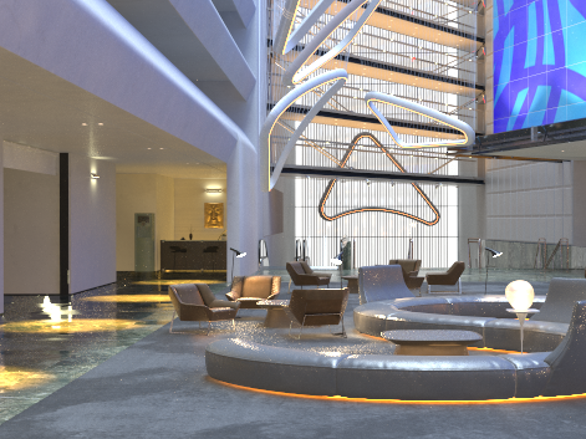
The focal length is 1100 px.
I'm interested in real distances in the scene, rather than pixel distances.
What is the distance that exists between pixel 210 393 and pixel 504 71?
31083 mm

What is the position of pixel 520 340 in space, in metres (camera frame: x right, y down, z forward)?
(3.00, 1.59, 14.47)

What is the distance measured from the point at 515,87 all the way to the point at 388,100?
15.3 ft

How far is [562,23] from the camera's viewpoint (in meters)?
36.1

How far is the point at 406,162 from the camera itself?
53.3 metres

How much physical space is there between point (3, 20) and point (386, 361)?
488 centimetres

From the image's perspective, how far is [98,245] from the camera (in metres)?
29.8

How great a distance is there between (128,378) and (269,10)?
110 feet

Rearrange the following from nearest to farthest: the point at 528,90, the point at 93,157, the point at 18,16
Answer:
1. the point at 18,16
2. the point at 93,157
3. the point at 528,90

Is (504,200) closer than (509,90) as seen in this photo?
No

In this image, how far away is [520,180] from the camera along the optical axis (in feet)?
174

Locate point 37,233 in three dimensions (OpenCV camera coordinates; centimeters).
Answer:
(-617, 33, 2680)

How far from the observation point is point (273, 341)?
16227 mm

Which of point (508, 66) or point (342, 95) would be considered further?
point (342, 95)

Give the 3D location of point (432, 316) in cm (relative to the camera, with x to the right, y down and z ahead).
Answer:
(198, 138, 1560)

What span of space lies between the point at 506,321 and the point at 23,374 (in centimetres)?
635

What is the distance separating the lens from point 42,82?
1335 cm

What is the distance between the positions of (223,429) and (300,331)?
8.31 m

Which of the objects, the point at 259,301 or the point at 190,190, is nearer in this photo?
the point at 259,301

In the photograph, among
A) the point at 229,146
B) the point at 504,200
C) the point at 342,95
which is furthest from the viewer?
the point at 504,200

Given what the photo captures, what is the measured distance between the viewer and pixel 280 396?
440 inches

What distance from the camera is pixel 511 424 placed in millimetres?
9556

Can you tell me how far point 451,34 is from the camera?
57177 mm
